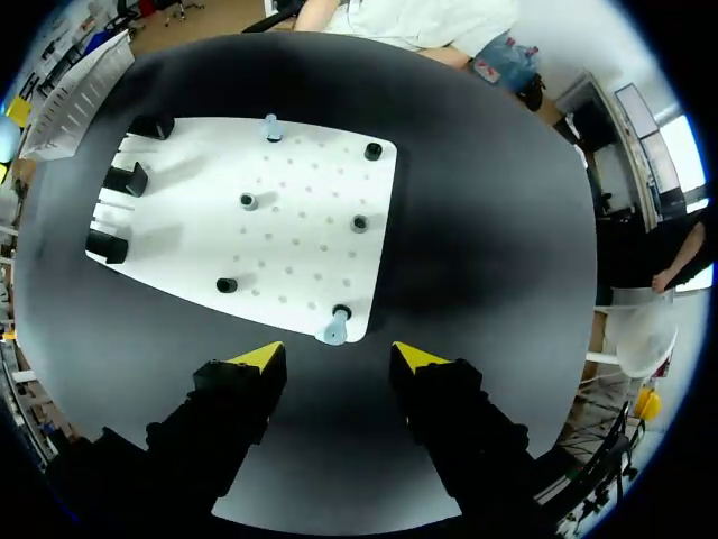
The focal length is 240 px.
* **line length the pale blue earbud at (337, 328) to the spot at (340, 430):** 101mm
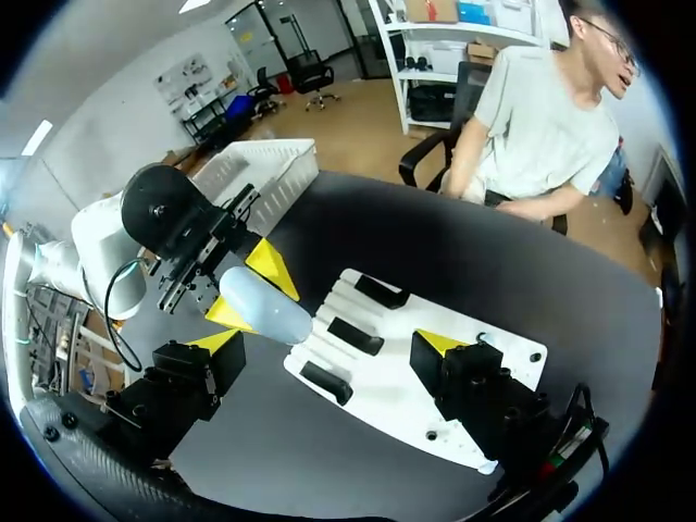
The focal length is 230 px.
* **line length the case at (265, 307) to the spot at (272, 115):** 3803mm
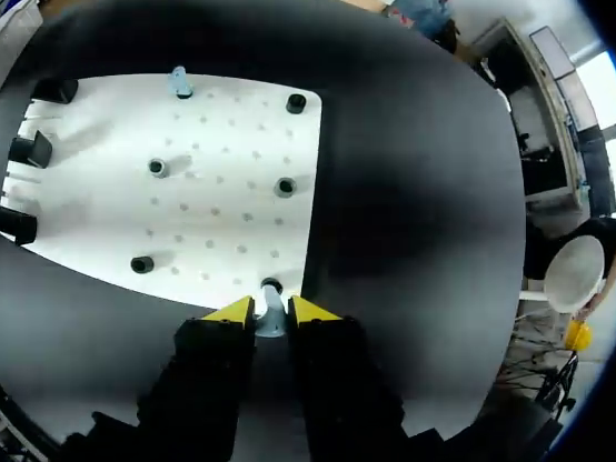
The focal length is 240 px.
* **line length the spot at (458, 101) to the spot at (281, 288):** 296mm
